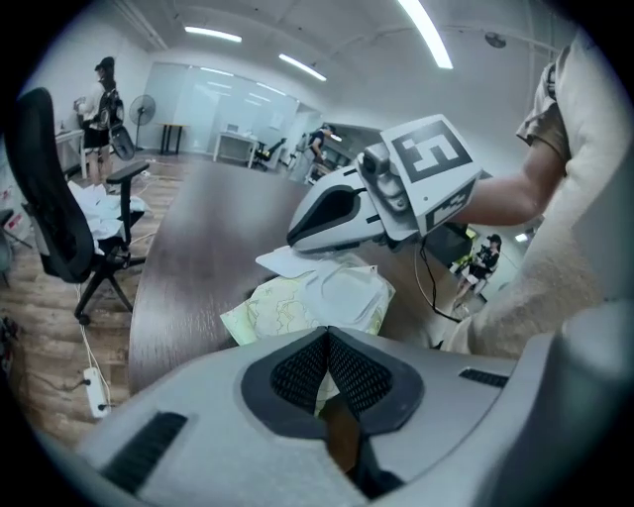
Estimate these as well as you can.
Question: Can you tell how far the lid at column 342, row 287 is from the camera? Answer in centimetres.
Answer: 13.9 cm.

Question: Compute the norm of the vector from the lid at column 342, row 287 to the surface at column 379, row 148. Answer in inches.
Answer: 5.3 in.

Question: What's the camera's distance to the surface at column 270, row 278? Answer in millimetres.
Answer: 193 mm.

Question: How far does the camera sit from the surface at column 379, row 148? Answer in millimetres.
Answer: 114 mm.

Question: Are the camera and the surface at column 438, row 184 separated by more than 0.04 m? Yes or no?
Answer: Yes.

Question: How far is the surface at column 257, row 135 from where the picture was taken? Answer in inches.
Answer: 139.0 in.

